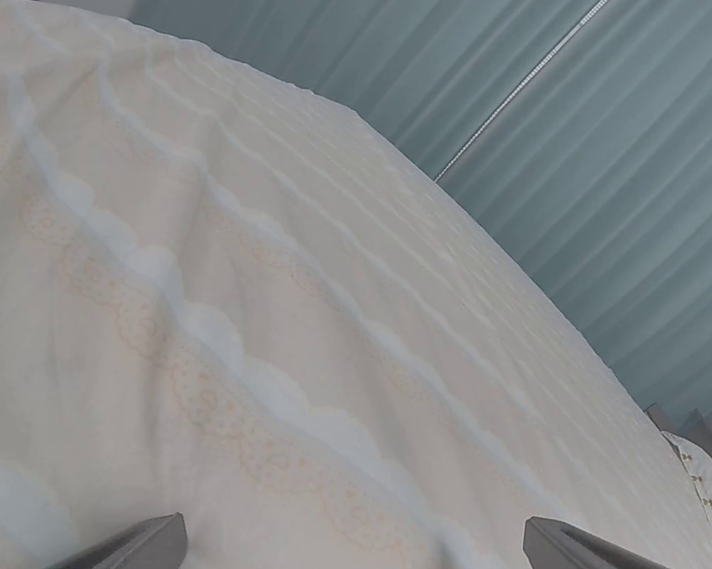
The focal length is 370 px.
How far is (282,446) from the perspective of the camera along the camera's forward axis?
0.099 meters

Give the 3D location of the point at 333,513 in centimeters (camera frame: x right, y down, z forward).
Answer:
(-0.6, 6.4, 9.2)

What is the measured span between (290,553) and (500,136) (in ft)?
4.481

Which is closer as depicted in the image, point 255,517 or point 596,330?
point 255,517

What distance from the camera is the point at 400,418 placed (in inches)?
5.67

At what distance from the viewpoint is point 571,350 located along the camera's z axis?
60.9 cm

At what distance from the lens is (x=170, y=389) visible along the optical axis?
0.294 feet

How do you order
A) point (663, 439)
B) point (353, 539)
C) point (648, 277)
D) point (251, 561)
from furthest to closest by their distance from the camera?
point (648, 277) > point (663, 439) > point (353, 539) > point (251, 561)

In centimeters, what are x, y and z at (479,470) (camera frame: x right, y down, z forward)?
(5.8, 8.5, 15.3)

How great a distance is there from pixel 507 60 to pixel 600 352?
112.7 cm

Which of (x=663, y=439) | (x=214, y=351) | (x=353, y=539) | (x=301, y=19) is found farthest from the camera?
(x=301, y=19)

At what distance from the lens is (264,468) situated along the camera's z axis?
0.090 m

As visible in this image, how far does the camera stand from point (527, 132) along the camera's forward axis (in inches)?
46.12

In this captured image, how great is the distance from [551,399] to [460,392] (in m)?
0.175

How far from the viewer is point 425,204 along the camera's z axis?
59.4 cm

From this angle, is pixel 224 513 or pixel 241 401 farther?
pixel 241 401

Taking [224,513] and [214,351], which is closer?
[224,513]

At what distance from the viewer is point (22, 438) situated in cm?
5.6

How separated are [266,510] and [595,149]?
1427mm

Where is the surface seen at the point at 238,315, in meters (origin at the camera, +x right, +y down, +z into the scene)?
(-0.042, 0.010, 0.129)

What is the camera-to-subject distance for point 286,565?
72 millimetres

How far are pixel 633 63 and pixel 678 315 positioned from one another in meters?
0.927

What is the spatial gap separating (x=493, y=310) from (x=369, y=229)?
18.4 centimetres
